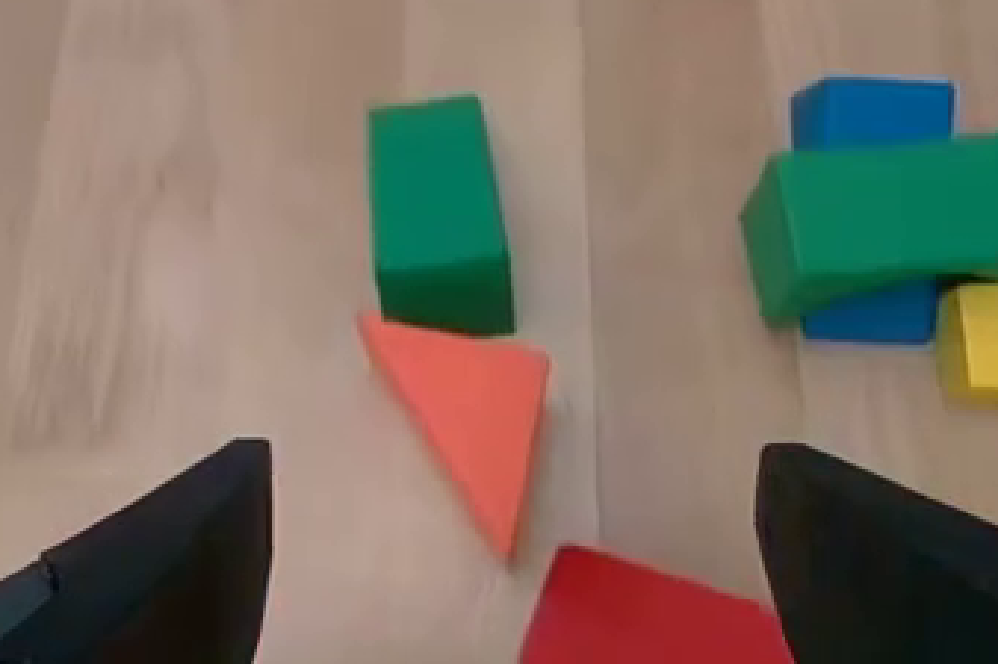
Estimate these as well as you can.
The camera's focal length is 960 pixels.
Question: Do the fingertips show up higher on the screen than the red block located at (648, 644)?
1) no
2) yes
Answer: 2

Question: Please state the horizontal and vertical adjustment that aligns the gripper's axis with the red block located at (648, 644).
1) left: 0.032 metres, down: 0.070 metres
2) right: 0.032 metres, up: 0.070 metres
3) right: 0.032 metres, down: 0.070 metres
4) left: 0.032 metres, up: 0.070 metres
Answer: 3

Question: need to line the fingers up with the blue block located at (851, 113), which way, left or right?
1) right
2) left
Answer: 1

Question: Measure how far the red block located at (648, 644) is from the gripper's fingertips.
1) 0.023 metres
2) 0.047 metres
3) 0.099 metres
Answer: 3

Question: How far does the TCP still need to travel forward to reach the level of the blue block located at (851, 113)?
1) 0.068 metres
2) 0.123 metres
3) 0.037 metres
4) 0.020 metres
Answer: 2

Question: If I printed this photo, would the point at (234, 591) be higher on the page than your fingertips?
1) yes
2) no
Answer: 2

